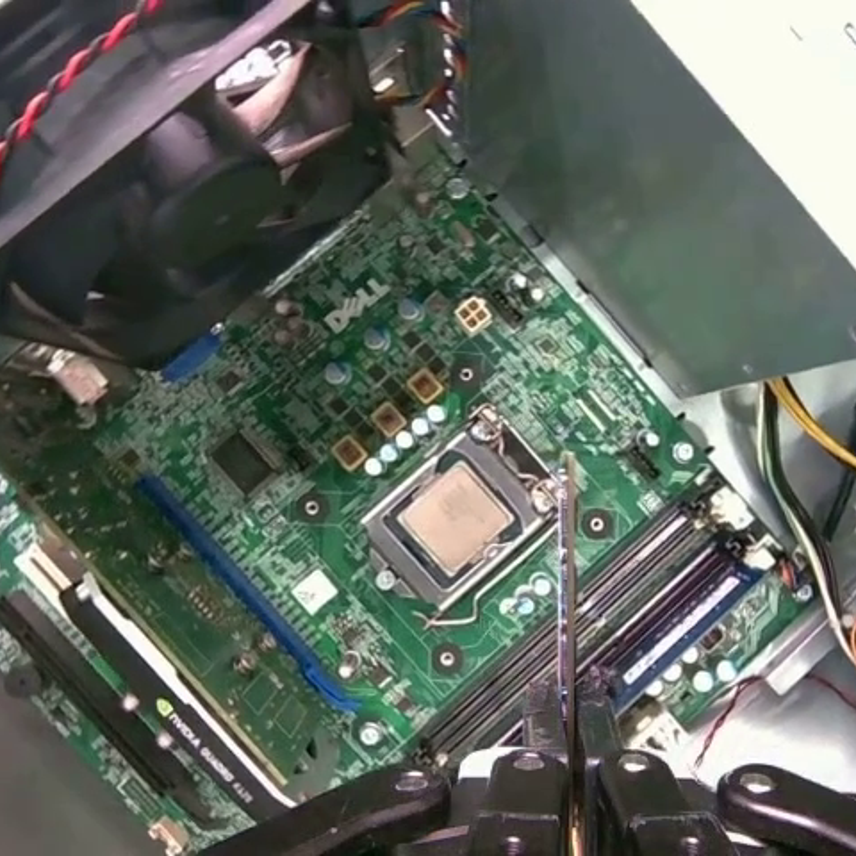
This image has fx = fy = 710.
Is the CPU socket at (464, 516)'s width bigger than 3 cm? yep
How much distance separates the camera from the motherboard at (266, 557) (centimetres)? 25.8 cm
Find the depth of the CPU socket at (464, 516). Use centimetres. 25.8 cm
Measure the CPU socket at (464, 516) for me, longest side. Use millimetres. 67 mm
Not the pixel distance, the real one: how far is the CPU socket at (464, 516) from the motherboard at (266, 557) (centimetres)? 7.4 cm
